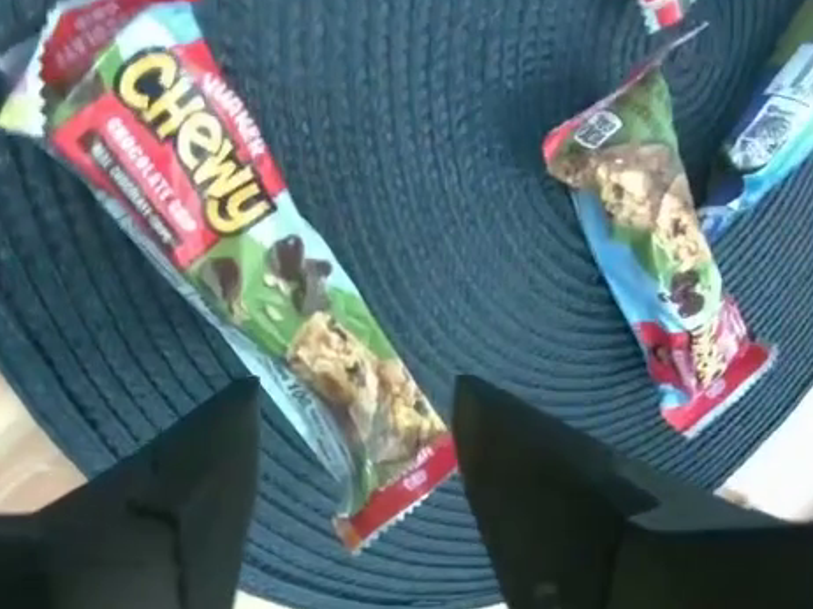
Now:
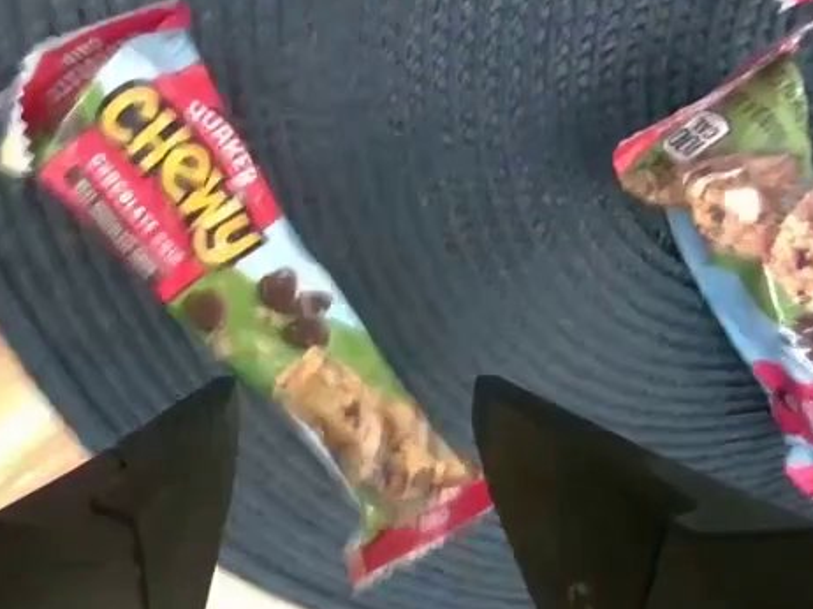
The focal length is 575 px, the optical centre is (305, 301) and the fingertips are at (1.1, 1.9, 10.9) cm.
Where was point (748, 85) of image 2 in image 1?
[632, 90]
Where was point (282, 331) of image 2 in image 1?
[290, 297]
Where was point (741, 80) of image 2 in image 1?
[627, 86]
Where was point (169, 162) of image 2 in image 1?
[185, 130]
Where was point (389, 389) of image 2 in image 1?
[383, 353]
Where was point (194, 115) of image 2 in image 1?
[208, 85]
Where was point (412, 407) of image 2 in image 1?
[400, 369]
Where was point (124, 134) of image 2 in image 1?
[141, 100]
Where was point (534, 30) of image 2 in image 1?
[474, 39]
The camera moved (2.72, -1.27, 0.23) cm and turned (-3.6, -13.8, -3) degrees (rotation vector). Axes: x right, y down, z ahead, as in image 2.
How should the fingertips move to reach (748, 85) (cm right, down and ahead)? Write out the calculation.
Match in image 1: (632, 90)
Lens distortion: small
Without the rotation = (632, 90) rotated by (3.6, 13.8, 3) degrees = (879, 25)
Parallax in x = 879 - 748 = 131 px
Pixels from centre = 879 - 305 = 574 px
Depth = (focal length * move right - pixels from centre * move ahead) / parallax = (575 * 2.72 - 574 * 0.23) / 131 = (1564 - 132.02) / 131 = 1431.98 / 131 = 10.9 cm
Right of the camera = (x - centre x) * depth / focal length = (748 - 305) * 10.9 / 575 = 8.4 cm
Down from the camera = (y - centre y) * depth / focal length = (85 - 301) * 10.9 / 575 = -4.1 cm
Offset = (right, down, depth) - fingertips = (8.4, -4.1, 10.9) - (1.1, 1.9, 10.9) = (7.3, -6.0, 0.0) cm
Would the fingertips close on that exact spot? no
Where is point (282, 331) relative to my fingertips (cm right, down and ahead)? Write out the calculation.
Match in image 1: (290, 297)
Lens distortion: small
Without the rotation = (290, 297) rotated by (3.6, 13.8, 3) degrees = (432, 263)
Parallax in x = 432 - 282 = 150 px
Pixels from centre = 432 - 305 = 127 px
Depth = (focal length * move right - pixels from centre * move ahead) / parallax = (575 * 2.72 - 127 * 0.23) / 150 = (1564 - 29.21) / 150 = 1534.79 / 150 = 10.2 cm
Right of the camera = (x - centre x) * depth / focal length = (282 - 305) * 10.2 / 575 = -0.4 cm
Down from the camera = (y - centre y) * depth / focal length = (331 - 301) * 10.2 / 575 = 0.5 cm
Offset = (right, down, depth) - fingertips = (-0.4, 0.5, 10.2) - (1.1, 1.9, 10.9) = (-1.5, -1.4, -0.7) cm
Would the fingertips close on that exact spot? maybe
